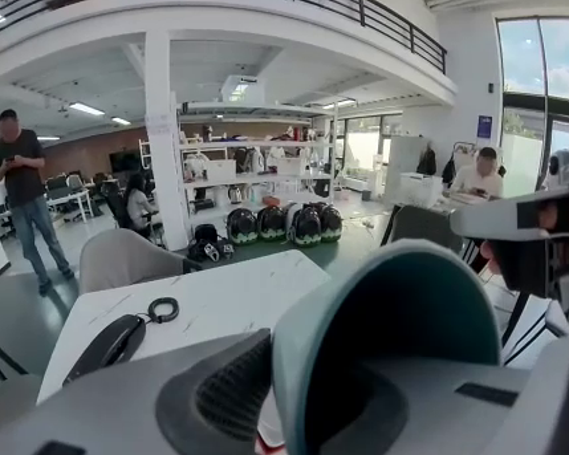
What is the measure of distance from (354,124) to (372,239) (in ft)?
15.976

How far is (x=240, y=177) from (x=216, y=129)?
4.712m

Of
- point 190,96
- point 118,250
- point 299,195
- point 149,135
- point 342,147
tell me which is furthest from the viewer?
point 342,147

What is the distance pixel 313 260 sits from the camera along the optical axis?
2041 millimetres

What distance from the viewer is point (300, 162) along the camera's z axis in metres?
2.359

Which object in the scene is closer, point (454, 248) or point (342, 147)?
point (454, 248)

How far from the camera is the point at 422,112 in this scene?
387.1cm

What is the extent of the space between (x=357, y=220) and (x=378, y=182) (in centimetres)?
254.0

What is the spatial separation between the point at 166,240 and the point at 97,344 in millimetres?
2020

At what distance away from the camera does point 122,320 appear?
0.287 m

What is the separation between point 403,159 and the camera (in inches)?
174.17

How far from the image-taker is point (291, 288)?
49.6 centimetres

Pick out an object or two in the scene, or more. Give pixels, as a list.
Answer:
- cup (402, 353)

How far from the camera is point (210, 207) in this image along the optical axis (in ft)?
8.340

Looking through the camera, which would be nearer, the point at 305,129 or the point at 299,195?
the point at 305,129

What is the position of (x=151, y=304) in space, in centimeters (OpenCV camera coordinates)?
(-30.3, 17.8, 38.6)

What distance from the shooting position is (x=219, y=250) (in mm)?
1921

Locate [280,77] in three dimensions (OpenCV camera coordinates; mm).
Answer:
(-38, -2824, 3252)
